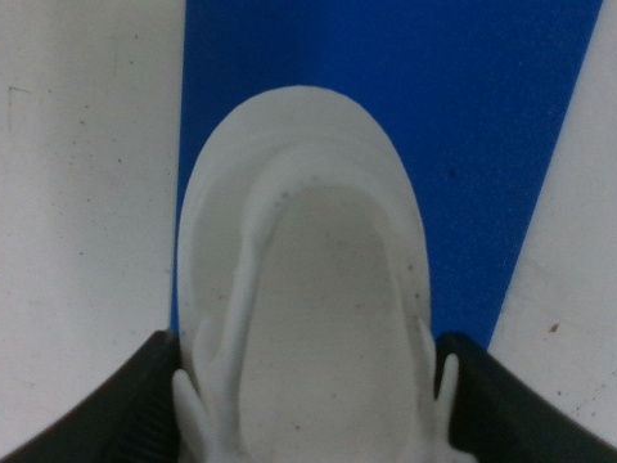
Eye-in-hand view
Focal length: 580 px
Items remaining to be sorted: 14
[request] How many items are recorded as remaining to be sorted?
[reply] There are 14 items remaining to be sorted.
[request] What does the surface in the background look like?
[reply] It is a whitish surface with small dark specks, crossed by a solid blue band.
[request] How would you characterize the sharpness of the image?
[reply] Somewhat soft and slightly blurry.
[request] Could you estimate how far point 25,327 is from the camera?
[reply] 19.6 centimeters
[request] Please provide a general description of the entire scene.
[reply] The photo looks down on a pale, rounded object that resembles a slipper or clog, positioned between two dark gripper fingers at the bottom of the frame. Beneath it runs a broad blue band, with a whitish, speckled surface visible on either side.
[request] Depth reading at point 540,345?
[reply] 16.8 centimeters
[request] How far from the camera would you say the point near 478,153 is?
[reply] 15.4 centimeters
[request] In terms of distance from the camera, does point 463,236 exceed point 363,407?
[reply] yep
